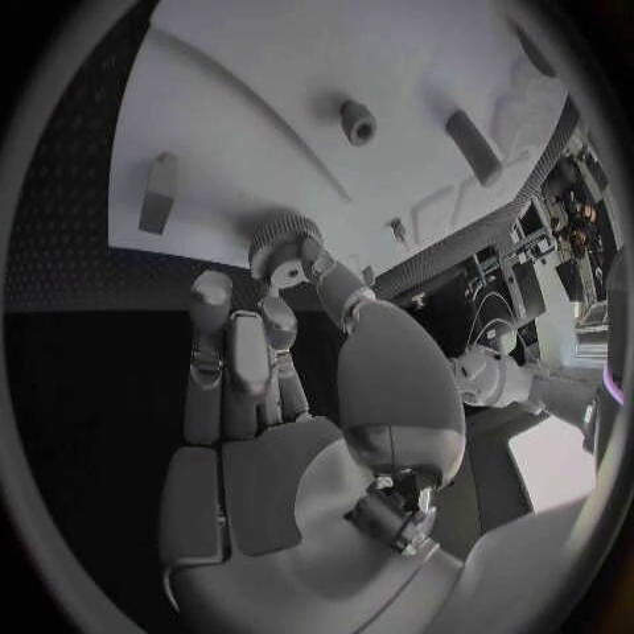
Camera-to-point <328, 128> range? -> 6.6 centimeters.
For this image, determine the depth of the peg seen at <358, 122>. -> 5.0 centimeters.
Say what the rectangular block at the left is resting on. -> The pale moulded panel
Can you measure the peg seen at <358, 122> to point <453, 189>? -> 16.8 centimeters.
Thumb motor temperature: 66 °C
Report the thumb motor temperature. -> 66 °C
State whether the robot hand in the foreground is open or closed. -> Partly closed
Give the depth of point <198, 270> relative to the camera. -> 15.3 centimeters.
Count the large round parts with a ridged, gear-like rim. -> There is one large round part with a ridged rim.
